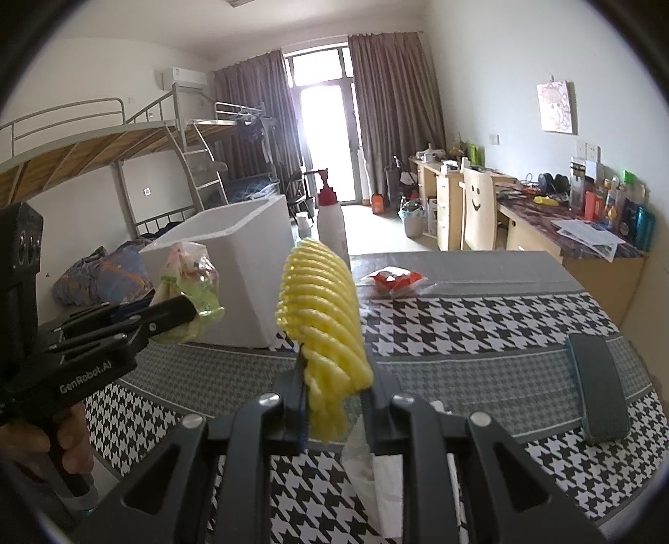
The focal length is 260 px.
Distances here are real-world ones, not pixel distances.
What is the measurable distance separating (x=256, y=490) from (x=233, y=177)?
4.364 m

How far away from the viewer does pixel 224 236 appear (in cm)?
24.2

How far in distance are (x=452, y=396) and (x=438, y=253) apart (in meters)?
0.339

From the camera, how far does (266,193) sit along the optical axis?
3254 millimetres

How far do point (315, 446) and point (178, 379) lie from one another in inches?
8.32

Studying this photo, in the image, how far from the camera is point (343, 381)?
8.2 cm

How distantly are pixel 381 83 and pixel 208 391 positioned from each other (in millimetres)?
3907

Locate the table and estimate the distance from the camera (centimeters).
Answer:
[480,330], 29.5 centimeters

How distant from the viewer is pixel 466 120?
205.2 cm

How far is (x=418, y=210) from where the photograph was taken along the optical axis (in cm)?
237.5

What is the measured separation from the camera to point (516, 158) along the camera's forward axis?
4.358 ft

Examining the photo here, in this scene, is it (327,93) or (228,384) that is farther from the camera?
(327,93)

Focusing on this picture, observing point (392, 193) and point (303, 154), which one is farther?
point (303, 154)

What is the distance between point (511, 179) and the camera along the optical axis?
1401mm

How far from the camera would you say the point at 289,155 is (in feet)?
11.113

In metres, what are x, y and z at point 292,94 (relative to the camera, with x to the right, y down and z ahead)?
(-0.628, -2.849, 3.012)

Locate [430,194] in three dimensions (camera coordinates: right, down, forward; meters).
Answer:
(0.968, -0.924, 2.363)

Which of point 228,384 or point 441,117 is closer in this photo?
point 228,384
